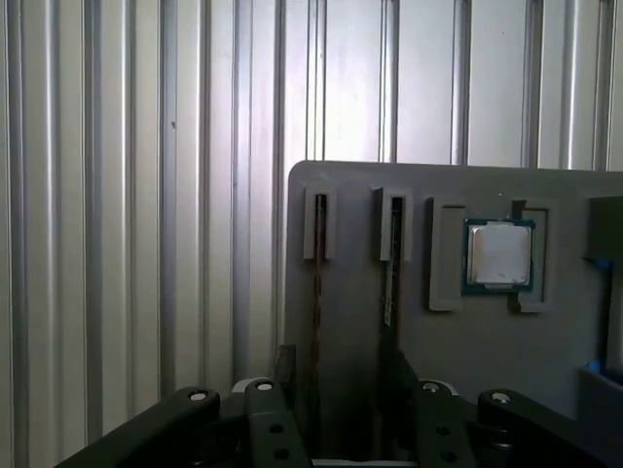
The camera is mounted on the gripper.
The distance of the grey holder plate at pixel x=438, y=370 from the square silver processor chip at pixel x=498, y=255 is about 68 millimetres.
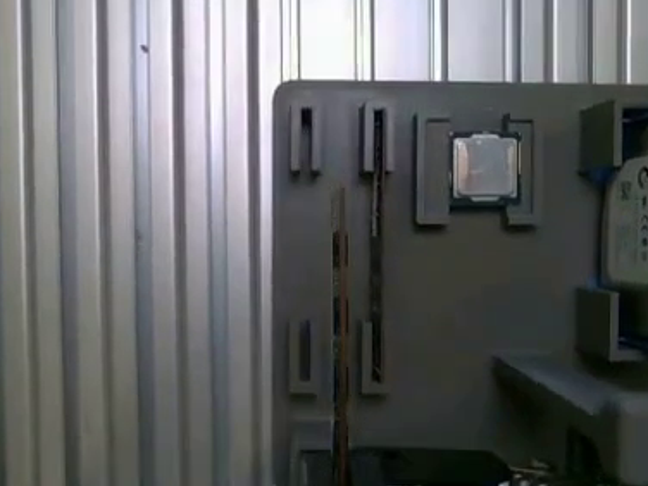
The distance of the point at x=166, y=176 from the point at x=116, y=169 is about 26 millimetres.
